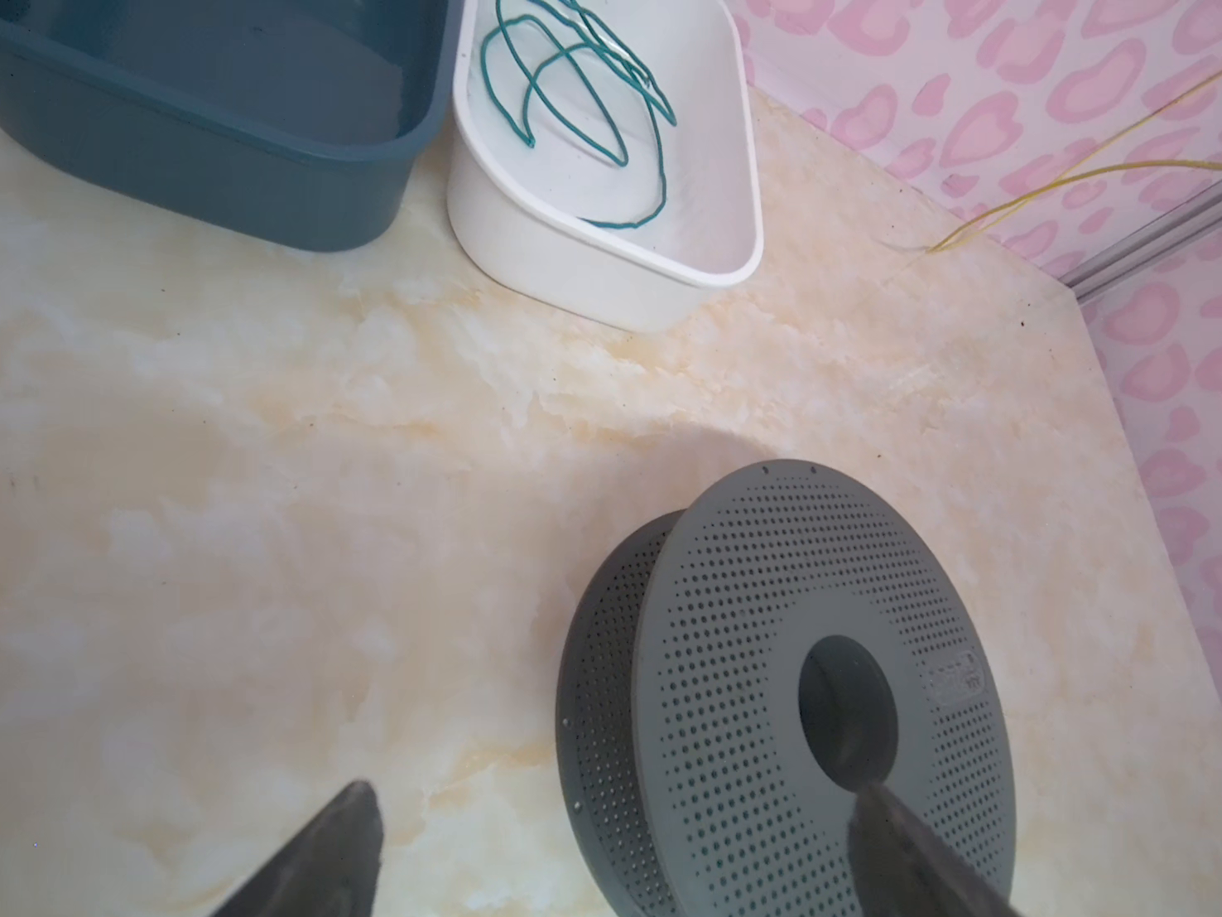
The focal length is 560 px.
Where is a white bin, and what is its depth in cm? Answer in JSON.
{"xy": [632, 277], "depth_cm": 26.3}
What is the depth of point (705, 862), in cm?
17.1
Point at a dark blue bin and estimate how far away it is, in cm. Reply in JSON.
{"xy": [158, 118], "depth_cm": 17.5}
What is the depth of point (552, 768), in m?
0.225
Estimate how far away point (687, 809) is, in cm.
17.3
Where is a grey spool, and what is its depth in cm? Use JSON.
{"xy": [842, 609], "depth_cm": 23.4}
